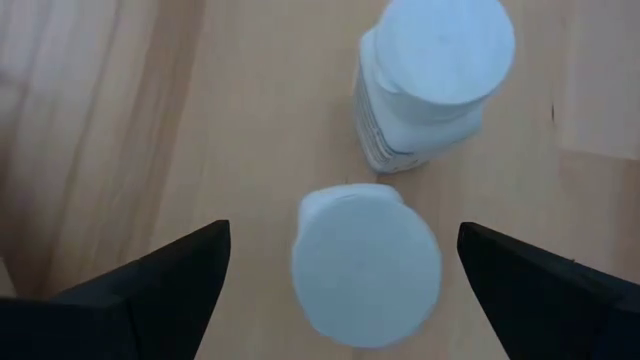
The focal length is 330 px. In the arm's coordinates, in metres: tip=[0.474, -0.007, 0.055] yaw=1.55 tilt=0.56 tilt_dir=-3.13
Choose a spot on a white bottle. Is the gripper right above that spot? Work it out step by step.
White bottle: at (366, 266)
Spot straight below the gripper: (352, 239)
Offset right in the image ≈ 0.002 m
Offset up in the image ≈ -0.008 m
Image right, in the arm's axes = (cos(yaw), sin(yaw)) = (cos(1.55), sin(1.55)) = (0.021, 1.000)
Image up, in the arm's axes = (-sin(yaw), cos(yaw)) = (-1.000, 0.021)
Move = offset right × image right + offset up × image up = 0.002 × (0.021, 1.000) + (-0.008) × (-1.000, 0.021) = (0.008, 0.002) m
New position = tip + move = (0.474, -0.007) + (0.008, 0.002) = (0.482, -0.005) m
Distance to move = √(0.008² + 0.002²) = 0.008 m
Lined up (within 0.02 m)? 0.008 < 0.02, so yes
